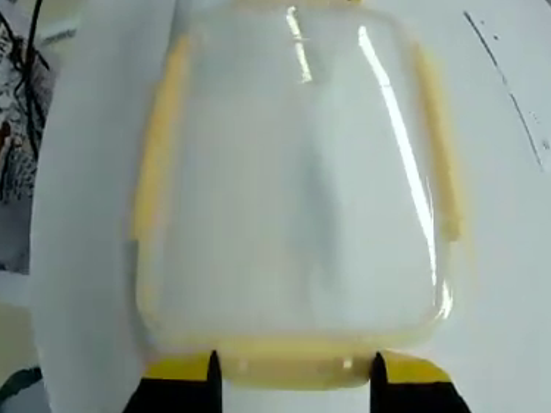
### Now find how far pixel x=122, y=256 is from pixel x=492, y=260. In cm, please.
Around 33.3 cm.

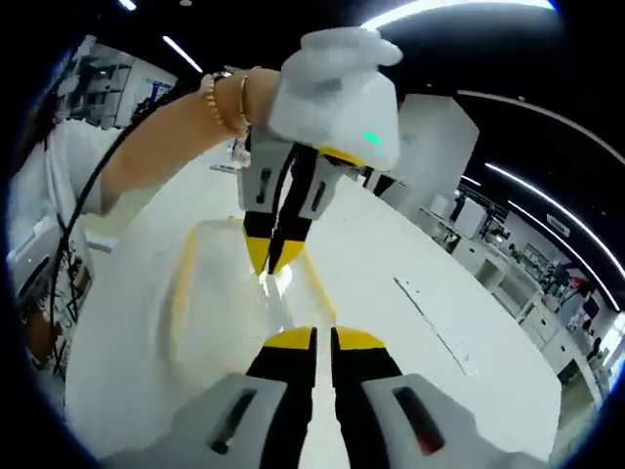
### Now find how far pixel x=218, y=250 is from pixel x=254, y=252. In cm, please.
Around 17.7 cm.

